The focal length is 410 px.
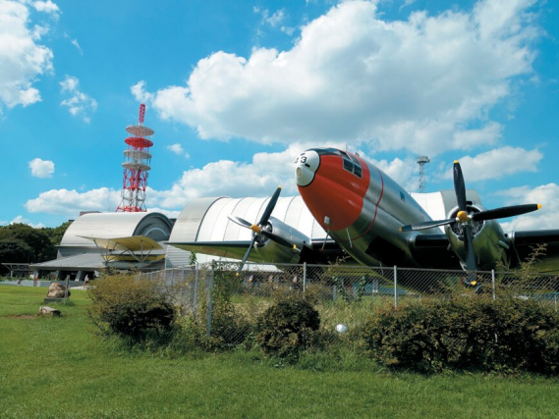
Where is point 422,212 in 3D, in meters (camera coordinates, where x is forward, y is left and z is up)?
(17.06, -5.86, -0.13)

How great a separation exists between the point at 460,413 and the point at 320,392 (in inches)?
81.4

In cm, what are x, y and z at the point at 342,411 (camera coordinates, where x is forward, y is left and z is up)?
(593, -90, -289)

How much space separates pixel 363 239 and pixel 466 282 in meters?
4.68

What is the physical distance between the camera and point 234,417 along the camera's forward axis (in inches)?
220

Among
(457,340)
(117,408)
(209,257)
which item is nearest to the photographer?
(117,408)

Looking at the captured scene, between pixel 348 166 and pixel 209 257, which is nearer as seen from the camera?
pixel 348 166

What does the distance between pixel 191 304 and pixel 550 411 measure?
8092 mm

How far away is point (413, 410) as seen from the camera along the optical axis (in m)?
6.07

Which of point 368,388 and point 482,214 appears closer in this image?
point 368,388

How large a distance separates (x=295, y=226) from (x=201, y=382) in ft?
127

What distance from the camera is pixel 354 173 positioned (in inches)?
544

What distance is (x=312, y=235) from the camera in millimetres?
43819

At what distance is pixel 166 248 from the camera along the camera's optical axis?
201 ft

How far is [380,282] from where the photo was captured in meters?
16.8

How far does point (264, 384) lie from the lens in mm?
7183

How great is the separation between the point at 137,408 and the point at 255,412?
1.69 meters

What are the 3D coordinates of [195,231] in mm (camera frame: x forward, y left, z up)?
(50915, 10412, -2678)

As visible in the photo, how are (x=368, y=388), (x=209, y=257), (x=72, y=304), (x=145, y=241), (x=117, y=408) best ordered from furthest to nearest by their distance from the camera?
1. (x=145, y=241)
2. (x=209, y=257)
3. (x=72, y=304)
4. (x=368, y=388)
5. (x=117, y=408)

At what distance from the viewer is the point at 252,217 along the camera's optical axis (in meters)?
49.5

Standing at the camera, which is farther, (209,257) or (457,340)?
(209,257)

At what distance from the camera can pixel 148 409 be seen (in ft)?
19.1

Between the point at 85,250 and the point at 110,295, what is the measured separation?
234ft
